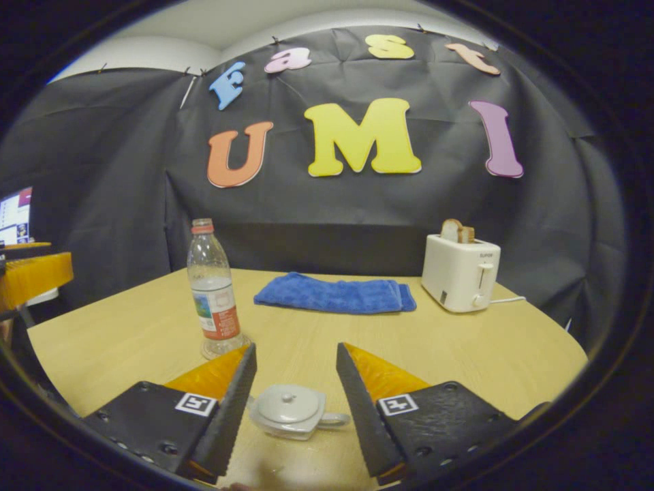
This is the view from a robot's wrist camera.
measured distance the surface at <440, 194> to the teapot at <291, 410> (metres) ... 0.71
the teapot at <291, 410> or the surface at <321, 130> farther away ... surface at <321, 130>
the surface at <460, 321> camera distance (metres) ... 0.39
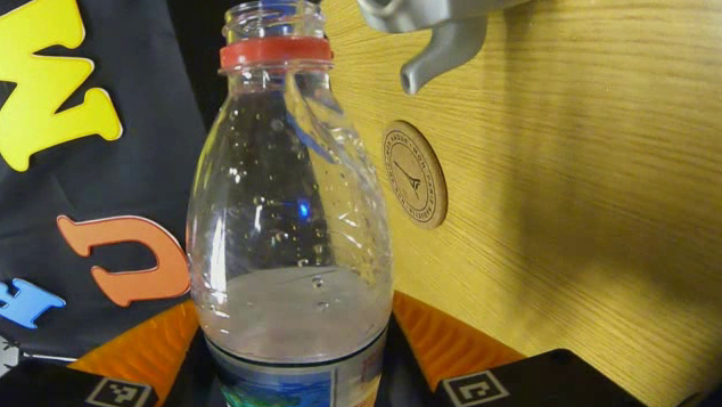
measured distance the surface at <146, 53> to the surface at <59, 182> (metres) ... 0.34
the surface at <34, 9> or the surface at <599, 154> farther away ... surface at <34, 9>
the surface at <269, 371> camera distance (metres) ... 0.09
